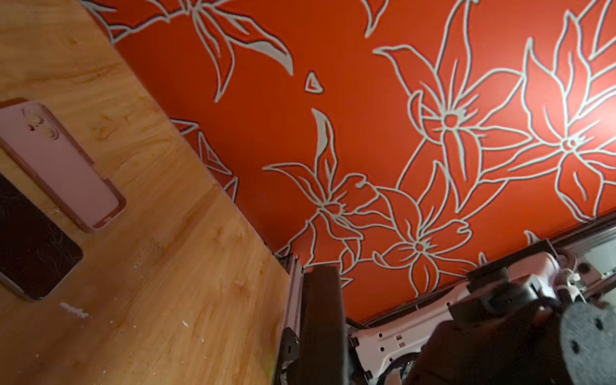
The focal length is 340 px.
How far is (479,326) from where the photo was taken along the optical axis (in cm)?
22.3

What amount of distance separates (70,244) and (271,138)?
44.0 centimetres

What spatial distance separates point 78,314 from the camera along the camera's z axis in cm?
33.6

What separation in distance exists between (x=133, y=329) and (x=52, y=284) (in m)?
0.095

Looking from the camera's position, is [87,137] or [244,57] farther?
[244,57]

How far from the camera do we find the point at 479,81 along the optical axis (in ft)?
2.143

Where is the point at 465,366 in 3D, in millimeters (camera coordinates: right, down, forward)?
(100, 103, 210)

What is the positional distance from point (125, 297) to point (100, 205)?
0.363ft

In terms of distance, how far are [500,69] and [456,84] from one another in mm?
81

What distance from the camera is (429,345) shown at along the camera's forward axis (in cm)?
23.9

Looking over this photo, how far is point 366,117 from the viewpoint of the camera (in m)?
0.698

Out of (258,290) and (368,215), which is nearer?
(258,290)

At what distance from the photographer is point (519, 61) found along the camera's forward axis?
634 mm

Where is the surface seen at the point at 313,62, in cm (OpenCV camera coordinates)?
(1.0, -23.3, 66.4)

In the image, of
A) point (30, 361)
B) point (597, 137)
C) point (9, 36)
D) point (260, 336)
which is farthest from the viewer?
point (597, 137)

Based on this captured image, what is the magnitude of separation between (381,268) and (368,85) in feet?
1.371

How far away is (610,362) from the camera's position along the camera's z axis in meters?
0.167

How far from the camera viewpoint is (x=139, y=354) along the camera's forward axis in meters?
0.369

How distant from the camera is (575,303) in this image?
0.586 feet

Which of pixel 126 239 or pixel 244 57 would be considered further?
pixel 244 57

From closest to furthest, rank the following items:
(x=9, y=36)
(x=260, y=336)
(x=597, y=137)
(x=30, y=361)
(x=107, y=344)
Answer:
1. (x=30, y=361)
2. (x=107, y=344)
3. (x=9, y=36)
4. (x=260, y=336)
5. (x=597, y=137)

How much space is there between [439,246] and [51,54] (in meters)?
0.802

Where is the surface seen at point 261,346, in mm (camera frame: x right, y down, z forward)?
(-78, 242, 559)
